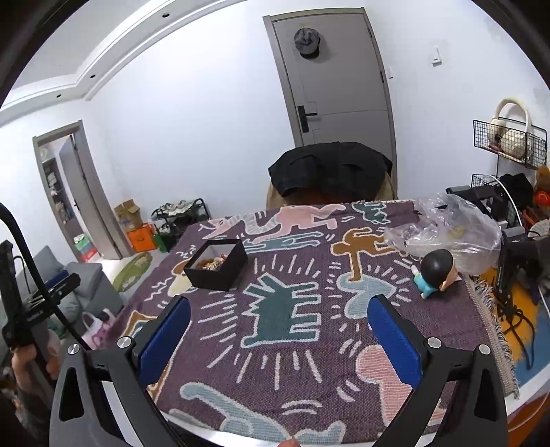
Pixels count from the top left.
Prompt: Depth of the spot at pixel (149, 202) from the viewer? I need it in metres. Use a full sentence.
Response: Relative to the camera, the spot at pixel (149, 202) sits at a depth of 2.208 metres.

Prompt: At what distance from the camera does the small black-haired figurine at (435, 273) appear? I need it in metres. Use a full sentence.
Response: The small black-haired figurine at (435, 273) sits 0.252 metres from the camera.

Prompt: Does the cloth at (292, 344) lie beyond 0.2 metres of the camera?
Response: Yes.

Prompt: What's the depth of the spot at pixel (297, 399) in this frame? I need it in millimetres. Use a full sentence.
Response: The z-distance from the camera to the spot at pixel (297, 399) is 216 millimetres.

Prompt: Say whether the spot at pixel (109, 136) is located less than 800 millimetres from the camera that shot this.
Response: No.

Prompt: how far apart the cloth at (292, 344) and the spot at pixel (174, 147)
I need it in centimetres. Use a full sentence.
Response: From the cloth at (292, 344) to the spot at pixel (174, 147) it is 213.7 centimetres.

